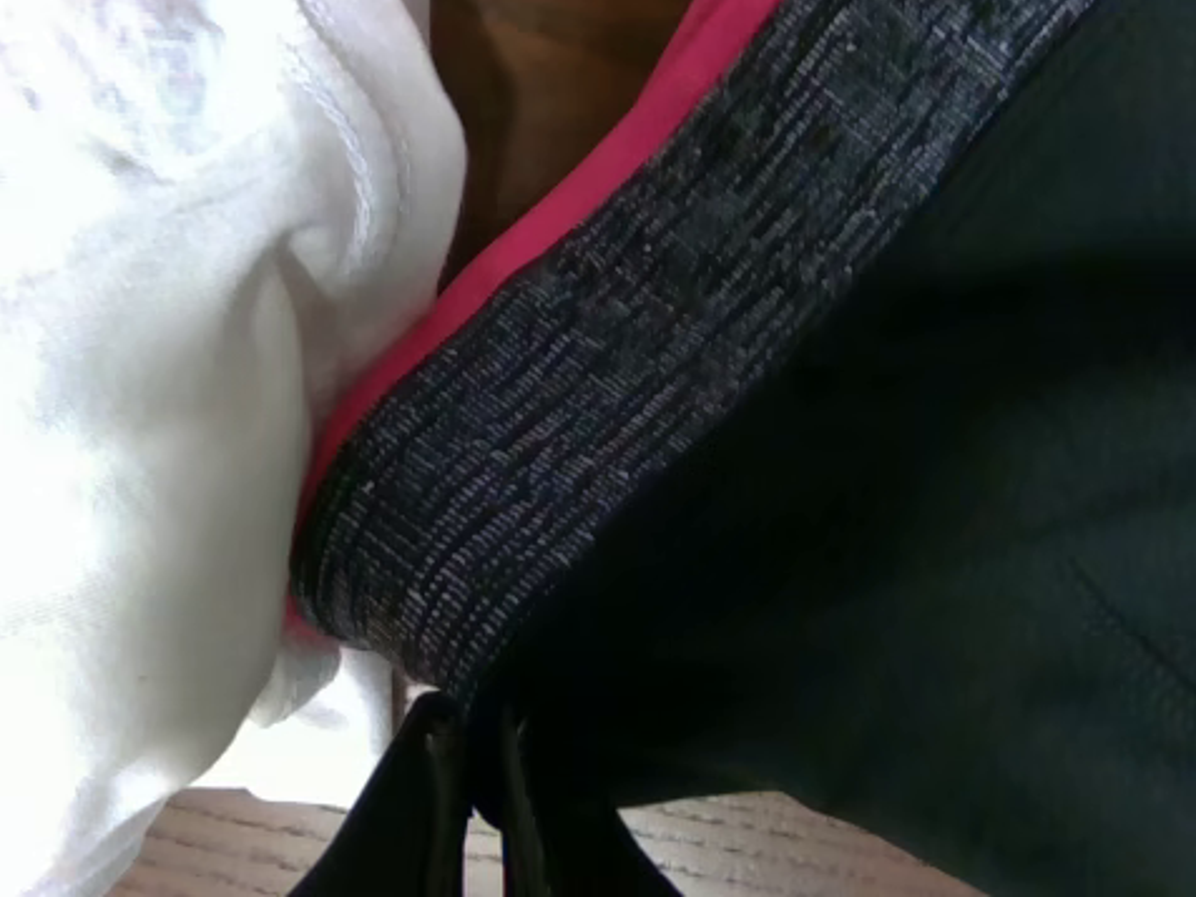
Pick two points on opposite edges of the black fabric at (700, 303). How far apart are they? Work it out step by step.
Physical span ≈ 3.9 cm
Edge pixels: (602, 211), (772, 371)
Span in pixels = √((772 - 602)² + (371 - 211)²) = 233 px
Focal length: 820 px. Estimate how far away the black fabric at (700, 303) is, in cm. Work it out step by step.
Distance from the camera = focal length × physical span / span in pixels = 820 × 3.9 / 233 = 13.7 cm
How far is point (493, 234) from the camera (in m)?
0.142
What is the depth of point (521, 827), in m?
0.065
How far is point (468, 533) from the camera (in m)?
0.125
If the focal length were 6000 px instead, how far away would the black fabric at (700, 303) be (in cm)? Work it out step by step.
Distance from the camera = focal length × physical span / span in pixels = 6000 × 3.9 / 233 = 100.4 cm
